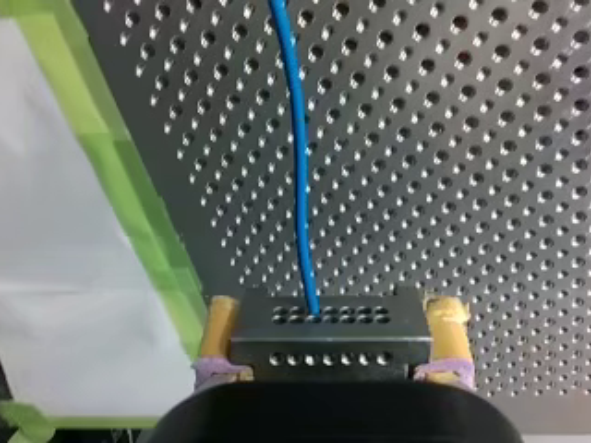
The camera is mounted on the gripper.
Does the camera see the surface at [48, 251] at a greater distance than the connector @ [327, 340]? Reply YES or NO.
YES
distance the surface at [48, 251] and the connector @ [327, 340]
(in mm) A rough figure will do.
Roughly 434 mm
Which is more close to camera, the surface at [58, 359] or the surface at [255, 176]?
The surface at [255, 176]
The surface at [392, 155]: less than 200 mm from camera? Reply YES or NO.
NO
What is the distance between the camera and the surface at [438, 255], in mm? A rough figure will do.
Roughly 395 mm
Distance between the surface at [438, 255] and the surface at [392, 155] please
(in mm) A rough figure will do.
Roughly 89 mm
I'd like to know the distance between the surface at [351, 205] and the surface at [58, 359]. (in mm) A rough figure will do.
Roughly 386 mm
